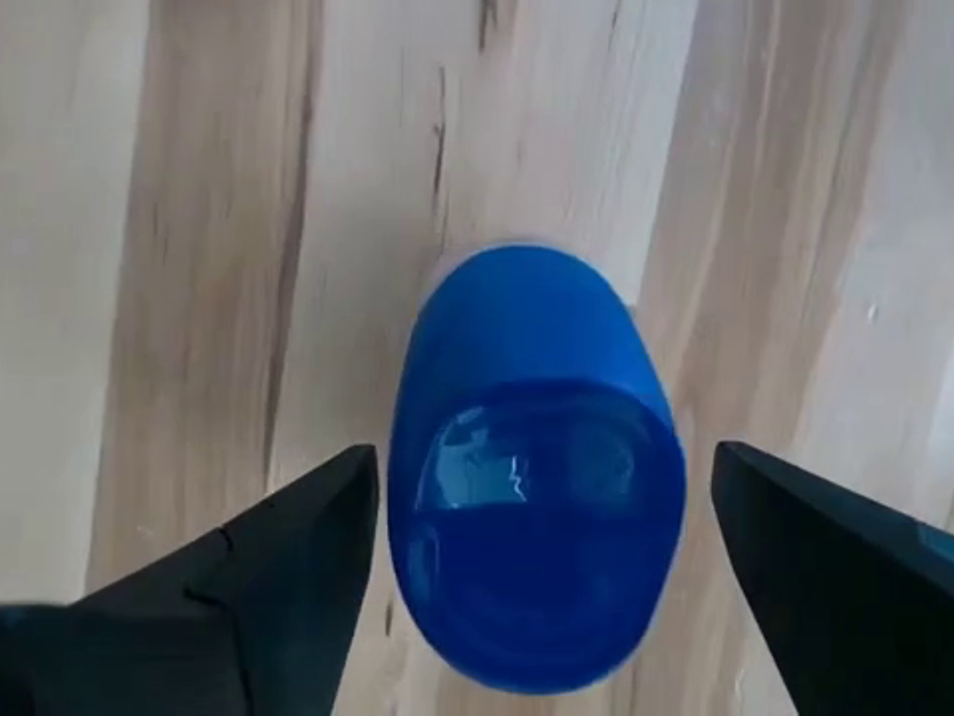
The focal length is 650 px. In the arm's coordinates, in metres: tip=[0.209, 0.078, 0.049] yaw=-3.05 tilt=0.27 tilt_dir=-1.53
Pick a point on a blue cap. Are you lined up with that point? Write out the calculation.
Blue cap: at (537, 488)
Spot straight below the gripper: (557, 469)
Error right in the picture: about -0.005 m
Error up in the picture: about 0.002 m
Picture right, in the arm's axes = (cos(yaw), sin(yaw)) = (cos(-3.05), sin(-3.05)) = (-0.996, -0.091)
Picture up, in the arm's axes = (-sin(yaw), cos(yaw)) = (0.091, -0.996)
Move = error right * picture right + error up * picture up = -0.005 * (-0.996, -0.091) + 0.002 * (0.091, -0.996) = (0.005, -0.002) m
Goal = tip + move = (0.209, 0.078) + (0.005, -0.002) = (0.214, 0.076) m
Distance to move = sqrt(0.005^2 + (-0.002)^2) = 0.005 m
Lined up (within 0.02 m)? 0.005 < 0.02, so yes
